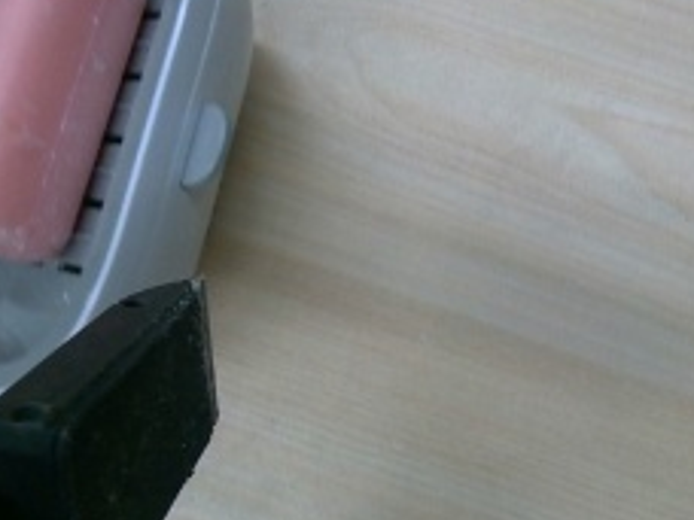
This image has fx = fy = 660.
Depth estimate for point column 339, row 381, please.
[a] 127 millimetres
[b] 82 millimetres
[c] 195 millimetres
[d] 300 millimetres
c
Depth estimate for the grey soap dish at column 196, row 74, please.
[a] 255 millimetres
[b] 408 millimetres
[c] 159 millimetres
c
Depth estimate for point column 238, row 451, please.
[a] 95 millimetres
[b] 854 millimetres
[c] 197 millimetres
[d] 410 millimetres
c
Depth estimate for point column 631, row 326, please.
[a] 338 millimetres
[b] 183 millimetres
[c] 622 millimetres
b
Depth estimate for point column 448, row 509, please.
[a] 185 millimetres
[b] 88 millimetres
a
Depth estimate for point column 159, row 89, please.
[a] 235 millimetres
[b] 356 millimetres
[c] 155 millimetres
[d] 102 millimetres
c
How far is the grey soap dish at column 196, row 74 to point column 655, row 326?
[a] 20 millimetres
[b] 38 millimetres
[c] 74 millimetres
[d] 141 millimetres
d
